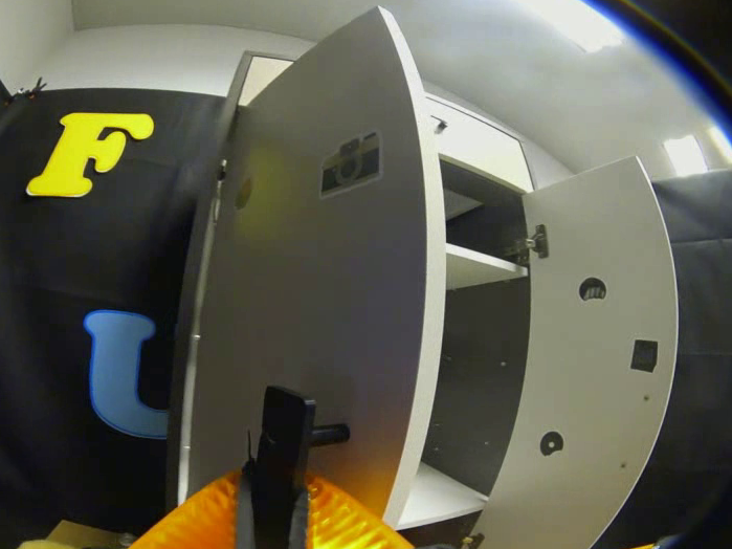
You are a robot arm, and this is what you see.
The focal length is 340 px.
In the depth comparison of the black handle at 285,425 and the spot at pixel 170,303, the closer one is the black handle at 285,425.
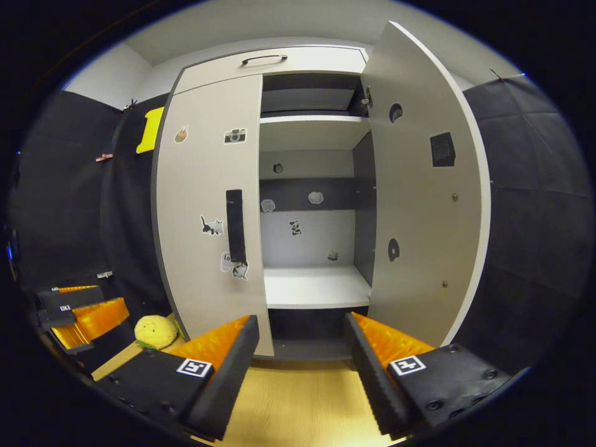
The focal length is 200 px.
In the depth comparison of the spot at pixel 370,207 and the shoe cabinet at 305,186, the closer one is the spot at pixel 370,207.
